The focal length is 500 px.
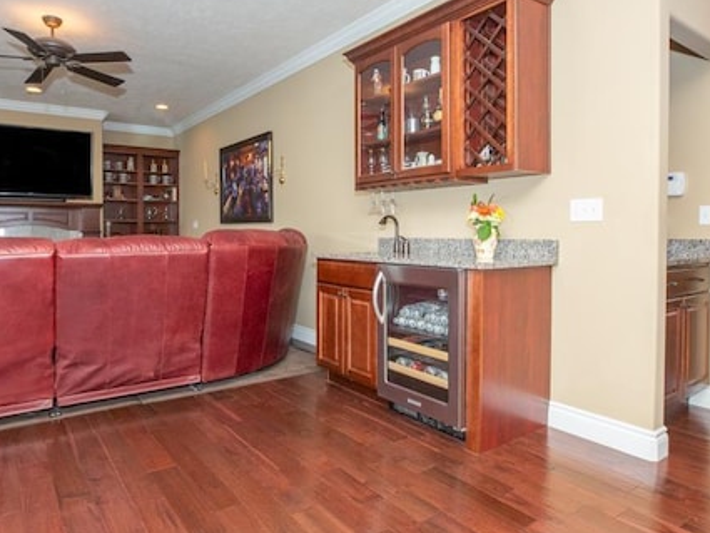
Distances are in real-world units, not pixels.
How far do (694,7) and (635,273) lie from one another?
4.84ft

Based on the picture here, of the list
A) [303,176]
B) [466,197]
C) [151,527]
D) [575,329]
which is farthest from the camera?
[303,176]

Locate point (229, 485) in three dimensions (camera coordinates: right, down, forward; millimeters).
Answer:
(-547, 940, 2161)

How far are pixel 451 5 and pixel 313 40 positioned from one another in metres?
1.94

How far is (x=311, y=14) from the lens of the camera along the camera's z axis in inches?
153

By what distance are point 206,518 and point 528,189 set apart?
2.39 metres

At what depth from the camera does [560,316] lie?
2899mm

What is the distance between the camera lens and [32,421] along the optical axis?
278 cm

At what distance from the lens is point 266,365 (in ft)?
12.9

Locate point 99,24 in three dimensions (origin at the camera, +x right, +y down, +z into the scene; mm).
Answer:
(-2141, -2028, 3909)

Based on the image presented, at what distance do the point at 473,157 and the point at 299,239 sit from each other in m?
1.63

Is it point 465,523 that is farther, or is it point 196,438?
point 196,438

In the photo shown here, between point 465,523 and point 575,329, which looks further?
point 575,329

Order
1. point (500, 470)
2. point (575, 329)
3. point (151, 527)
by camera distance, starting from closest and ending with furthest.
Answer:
point (151, 527), point (500, 470), point (575, 329)

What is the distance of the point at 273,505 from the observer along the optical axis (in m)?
2.02

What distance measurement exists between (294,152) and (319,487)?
11.8 ft

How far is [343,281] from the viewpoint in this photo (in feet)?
11.3

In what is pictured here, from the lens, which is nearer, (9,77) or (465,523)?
(465,523)

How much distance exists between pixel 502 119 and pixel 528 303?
3.30 ft

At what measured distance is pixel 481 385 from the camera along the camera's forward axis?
8.36 feet

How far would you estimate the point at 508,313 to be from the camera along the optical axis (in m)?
2.68

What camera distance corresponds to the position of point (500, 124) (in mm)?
2782

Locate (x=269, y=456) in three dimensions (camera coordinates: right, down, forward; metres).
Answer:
(-0.42, 0.92, 2.45)
